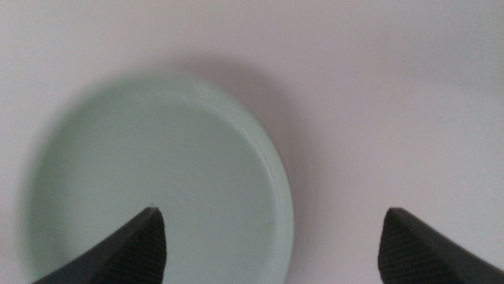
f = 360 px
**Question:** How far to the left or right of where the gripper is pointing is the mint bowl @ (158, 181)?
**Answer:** 7.4 centimetres to the left

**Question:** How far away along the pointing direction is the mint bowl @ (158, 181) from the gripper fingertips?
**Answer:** Around 12.8 centimetres

